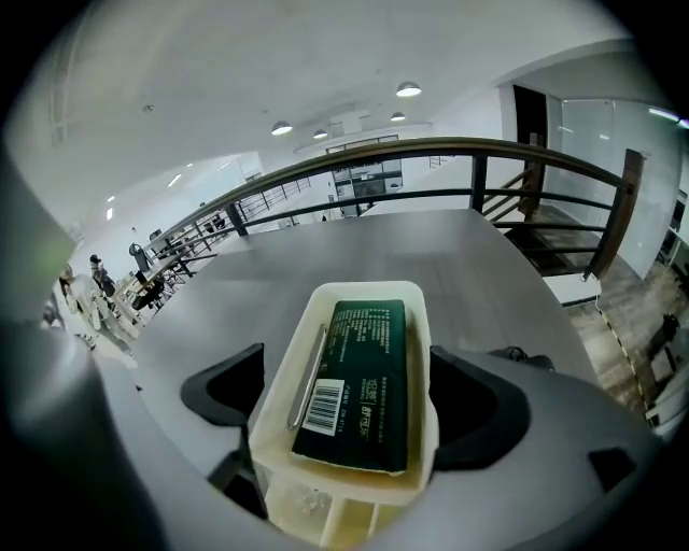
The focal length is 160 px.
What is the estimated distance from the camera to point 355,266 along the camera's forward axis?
401 mm

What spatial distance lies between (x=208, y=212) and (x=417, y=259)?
1.42 m

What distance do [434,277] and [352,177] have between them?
343.27 inches

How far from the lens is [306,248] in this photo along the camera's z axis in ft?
1.85

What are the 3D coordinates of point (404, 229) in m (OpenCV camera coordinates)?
(0.198, -0.135, 0.509)

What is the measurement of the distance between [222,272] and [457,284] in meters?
0.78

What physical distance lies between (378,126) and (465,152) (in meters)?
6.37

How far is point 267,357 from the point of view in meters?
0.25

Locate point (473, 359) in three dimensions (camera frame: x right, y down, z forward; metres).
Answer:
(0.172, 0.119, 0.167)

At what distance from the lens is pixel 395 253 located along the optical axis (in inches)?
16.14

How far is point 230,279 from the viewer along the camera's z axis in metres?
0.52

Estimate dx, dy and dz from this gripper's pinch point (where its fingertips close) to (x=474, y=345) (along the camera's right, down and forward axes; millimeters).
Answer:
(190, 53, 75)

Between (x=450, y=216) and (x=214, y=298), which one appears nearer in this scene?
(x=214, y=298)

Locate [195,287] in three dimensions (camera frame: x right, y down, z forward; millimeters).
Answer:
(-620, 72, 539)

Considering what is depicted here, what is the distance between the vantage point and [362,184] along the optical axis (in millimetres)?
7722

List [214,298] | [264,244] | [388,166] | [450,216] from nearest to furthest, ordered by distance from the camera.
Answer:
1. [214,298]
2. [450,216]
3. [264,244]
4. [388,166]

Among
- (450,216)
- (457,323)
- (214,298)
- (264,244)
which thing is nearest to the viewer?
(457,323)

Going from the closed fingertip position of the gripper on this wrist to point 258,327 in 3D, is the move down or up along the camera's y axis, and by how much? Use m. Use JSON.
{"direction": "down", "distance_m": 0.066}

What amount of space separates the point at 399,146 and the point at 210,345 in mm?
918

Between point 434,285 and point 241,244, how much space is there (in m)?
0.92

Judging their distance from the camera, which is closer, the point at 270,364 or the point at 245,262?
the point at 270,364

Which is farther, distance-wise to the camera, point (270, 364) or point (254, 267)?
point (254, 267)

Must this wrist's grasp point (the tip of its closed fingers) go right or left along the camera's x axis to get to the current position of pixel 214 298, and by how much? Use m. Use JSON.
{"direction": "left", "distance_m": 0.408}

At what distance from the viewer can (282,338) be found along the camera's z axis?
27.6 centimetres

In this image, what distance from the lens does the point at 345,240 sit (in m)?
0.54

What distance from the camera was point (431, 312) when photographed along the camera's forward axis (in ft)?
0.81

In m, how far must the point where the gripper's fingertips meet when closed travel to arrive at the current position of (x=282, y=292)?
0.32
